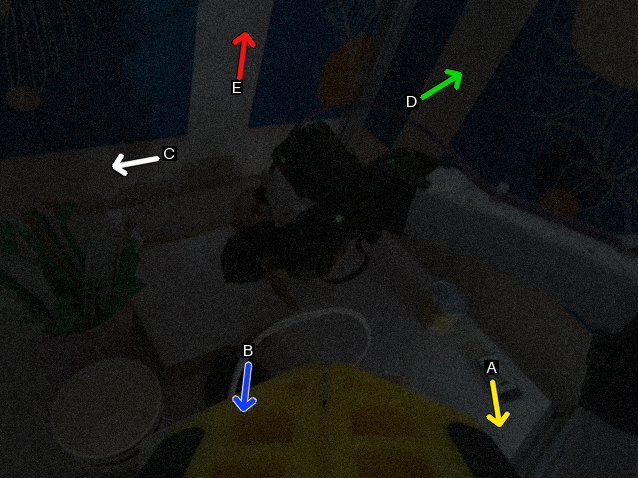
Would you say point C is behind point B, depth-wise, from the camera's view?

yep

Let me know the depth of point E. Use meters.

0.624 meters

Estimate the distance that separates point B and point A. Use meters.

0.696 meters

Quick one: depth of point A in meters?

0.632 meters

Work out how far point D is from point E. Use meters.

0.392 meters

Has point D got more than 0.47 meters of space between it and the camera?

yep

